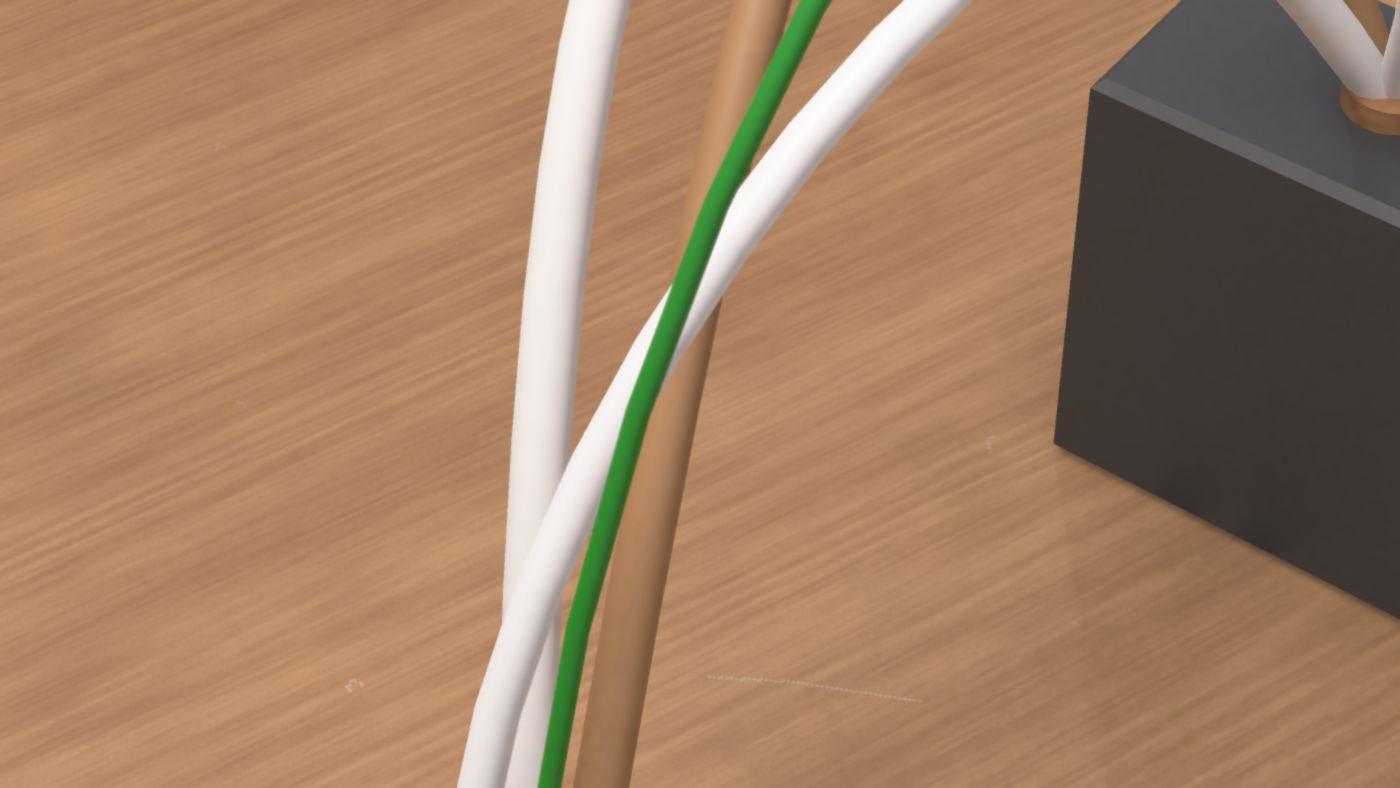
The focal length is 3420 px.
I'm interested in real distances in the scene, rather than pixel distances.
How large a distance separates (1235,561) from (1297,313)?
67 mm

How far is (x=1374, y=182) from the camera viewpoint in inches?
24.21

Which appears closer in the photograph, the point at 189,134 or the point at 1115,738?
the point at 1115,738

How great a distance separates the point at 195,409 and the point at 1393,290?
0.822ft

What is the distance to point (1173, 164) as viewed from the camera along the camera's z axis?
0.635 meters

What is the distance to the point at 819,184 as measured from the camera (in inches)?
30.07

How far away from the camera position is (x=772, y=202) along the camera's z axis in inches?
18.27

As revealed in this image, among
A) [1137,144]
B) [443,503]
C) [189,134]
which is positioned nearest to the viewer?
[1137,144]

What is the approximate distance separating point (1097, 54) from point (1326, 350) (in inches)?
6.86

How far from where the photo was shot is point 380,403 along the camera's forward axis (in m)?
0.715

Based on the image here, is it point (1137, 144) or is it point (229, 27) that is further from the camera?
point (229, 27)

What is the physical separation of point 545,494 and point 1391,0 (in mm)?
382

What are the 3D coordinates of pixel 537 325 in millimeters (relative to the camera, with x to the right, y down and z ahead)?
(-23, -10, 491)

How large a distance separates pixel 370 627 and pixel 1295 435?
0.184m

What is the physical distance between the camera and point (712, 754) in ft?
2.127

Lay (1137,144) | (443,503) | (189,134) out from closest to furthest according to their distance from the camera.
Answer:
(1137,144) < (443,503) < (189,134)

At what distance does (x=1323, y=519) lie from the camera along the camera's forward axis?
0.666m

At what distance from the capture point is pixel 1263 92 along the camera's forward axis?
63.3 centimetres

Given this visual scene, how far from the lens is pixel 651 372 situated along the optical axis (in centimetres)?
43.6

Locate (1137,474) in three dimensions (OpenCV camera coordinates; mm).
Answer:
(89, 16, 693)

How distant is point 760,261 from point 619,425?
282 millimetres

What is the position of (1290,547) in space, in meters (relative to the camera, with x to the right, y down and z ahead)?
(0.117, 0.030, 0.677)
